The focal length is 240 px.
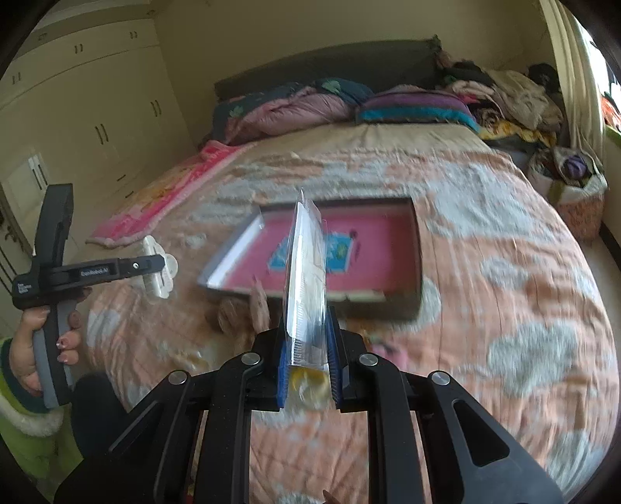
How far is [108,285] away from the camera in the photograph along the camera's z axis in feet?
1.49

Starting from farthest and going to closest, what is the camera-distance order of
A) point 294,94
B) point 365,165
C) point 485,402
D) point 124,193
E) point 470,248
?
1. point 124,193
2. point 294,94
3. point 365,165
4. point 470,248
5. point 485,402

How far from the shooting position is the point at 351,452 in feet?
0.51

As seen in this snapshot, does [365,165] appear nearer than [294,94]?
Yes

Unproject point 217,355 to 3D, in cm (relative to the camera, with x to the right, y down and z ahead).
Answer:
(-11.6, 12.9, 26.7)

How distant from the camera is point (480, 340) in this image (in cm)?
19.7

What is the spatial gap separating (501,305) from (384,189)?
0.35 meters

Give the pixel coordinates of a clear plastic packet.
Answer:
[306, 271]

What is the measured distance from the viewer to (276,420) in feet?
0.64

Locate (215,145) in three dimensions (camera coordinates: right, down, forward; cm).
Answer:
(-57.2, -66.8, 128.2)

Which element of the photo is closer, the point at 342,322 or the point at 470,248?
the point at 342,322

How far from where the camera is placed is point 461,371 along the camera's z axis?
182mm

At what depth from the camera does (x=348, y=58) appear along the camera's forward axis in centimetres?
147.3

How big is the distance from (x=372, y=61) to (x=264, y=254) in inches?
77.58

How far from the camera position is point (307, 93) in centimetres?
120.2

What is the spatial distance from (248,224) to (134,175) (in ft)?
7.83

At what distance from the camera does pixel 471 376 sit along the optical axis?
17.4cm

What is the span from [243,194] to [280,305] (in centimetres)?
44.3
